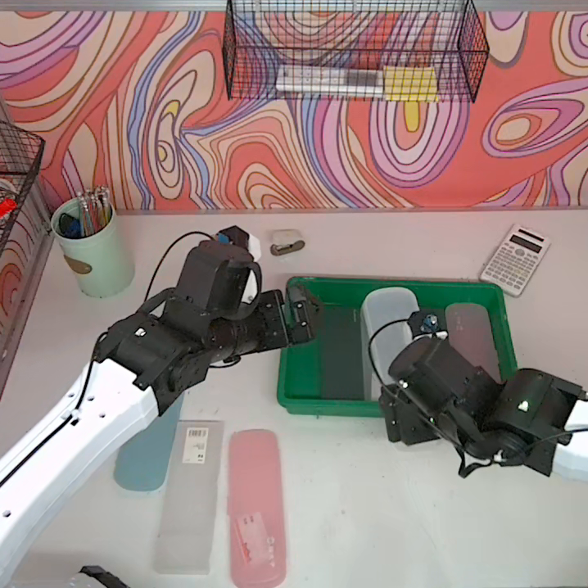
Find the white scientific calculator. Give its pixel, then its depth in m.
(512, 269), 1.119 m
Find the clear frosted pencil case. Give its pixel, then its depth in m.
(187, 526), 0.843 m
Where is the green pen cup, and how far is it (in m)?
(90, 240), 0.985 m
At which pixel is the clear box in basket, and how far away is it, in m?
(316, 81), 0.833 m
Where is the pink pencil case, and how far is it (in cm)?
(256, 458), 90.6 cm
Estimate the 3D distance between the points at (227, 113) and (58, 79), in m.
0.293
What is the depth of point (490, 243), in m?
1.173
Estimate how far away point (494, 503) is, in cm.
87.9
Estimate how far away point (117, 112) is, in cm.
109.5
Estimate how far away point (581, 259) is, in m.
1.158
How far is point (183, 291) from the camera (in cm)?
56.9
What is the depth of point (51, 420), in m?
0.472
